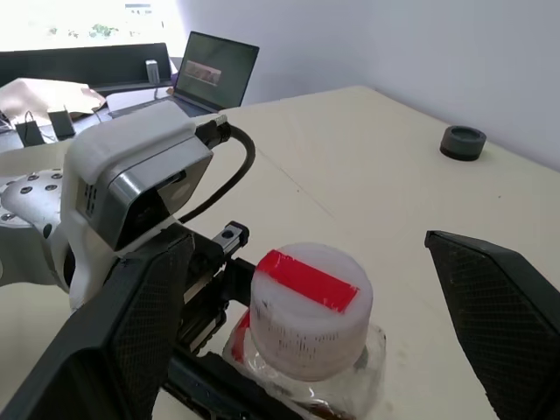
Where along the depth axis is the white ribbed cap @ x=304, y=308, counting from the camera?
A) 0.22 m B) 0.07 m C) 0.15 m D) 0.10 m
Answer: D) 0.10 m
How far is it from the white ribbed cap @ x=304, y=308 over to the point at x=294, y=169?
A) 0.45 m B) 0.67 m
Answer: A) 0.45 m
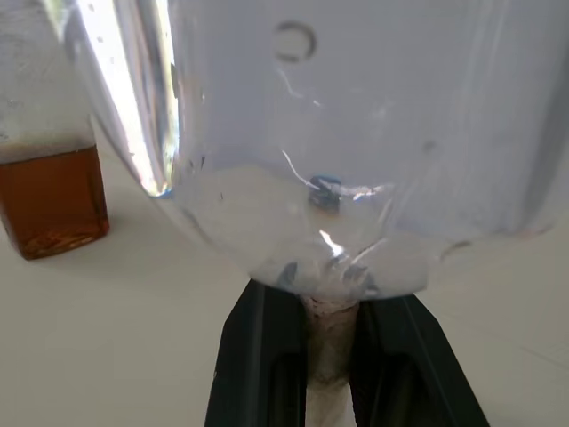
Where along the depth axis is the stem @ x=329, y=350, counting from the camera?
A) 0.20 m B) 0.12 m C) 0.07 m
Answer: C) 0.07 m
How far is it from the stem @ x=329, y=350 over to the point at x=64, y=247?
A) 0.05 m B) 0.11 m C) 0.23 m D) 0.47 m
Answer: C) 0.23 m
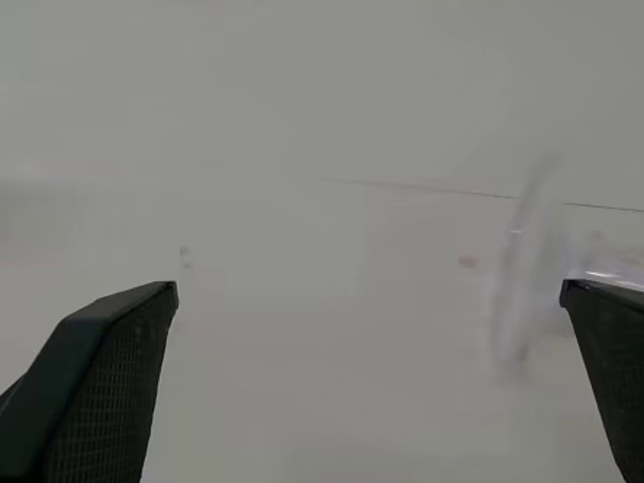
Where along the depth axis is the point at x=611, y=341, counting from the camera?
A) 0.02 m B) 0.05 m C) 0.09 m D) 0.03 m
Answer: C) 0.09 m
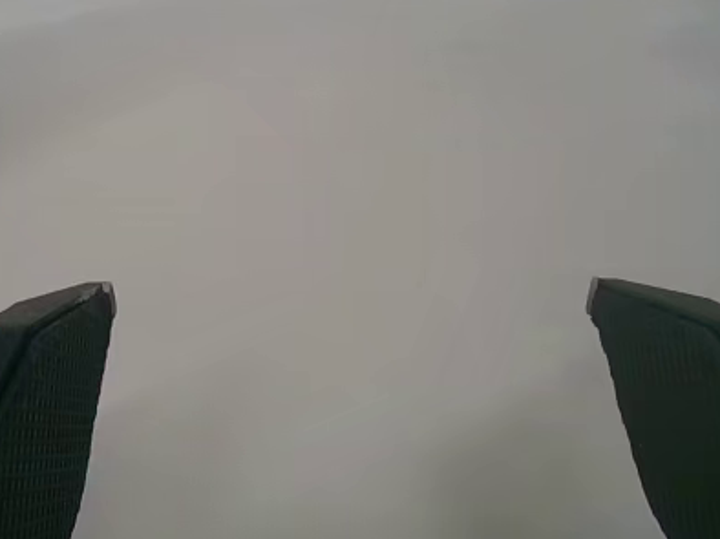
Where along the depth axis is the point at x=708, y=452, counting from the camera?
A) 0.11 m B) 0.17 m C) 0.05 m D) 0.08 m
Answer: D) 0.08 m
